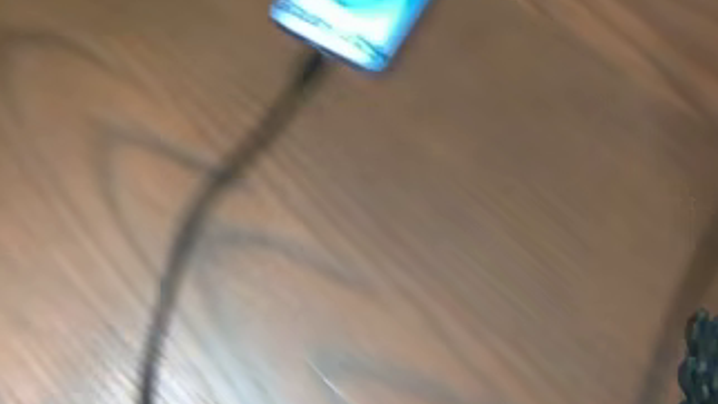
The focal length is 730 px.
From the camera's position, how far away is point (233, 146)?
1.387 feet

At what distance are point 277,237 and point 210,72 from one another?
0.372 feet

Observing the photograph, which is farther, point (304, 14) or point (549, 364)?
point (304, 14)

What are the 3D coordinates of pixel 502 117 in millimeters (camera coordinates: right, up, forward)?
(78, 47, 403)

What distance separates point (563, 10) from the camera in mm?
411

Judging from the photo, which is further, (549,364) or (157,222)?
(157,222)

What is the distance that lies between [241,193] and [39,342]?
0.484 feet

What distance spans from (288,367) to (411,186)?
0.117 metres

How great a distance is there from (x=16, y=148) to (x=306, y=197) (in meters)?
0.196

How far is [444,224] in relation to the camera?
394 mm

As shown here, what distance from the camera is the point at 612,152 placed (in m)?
0.390

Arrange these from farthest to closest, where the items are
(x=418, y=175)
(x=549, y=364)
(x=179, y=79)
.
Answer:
(x=179, y=79) → (x=418, y=175) → (x=549, y=364)

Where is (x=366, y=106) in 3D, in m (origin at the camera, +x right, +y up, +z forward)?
(0.004, 0.056, 0.416)

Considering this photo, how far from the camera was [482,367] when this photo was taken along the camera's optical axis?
0.376 metres

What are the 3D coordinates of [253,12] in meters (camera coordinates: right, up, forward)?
(-0.067, 0.118, 0.441)

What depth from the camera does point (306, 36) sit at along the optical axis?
0.424m

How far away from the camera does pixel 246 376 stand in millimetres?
392

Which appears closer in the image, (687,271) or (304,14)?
(687,271)

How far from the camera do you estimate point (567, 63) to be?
40.4cm

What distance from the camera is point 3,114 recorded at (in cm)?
45.3

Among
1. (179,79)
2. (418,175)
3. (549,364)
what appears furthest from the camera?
(179,79)

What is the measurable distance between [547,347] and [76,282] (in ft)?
0.867

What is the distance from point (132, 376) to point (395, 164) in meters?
0.188
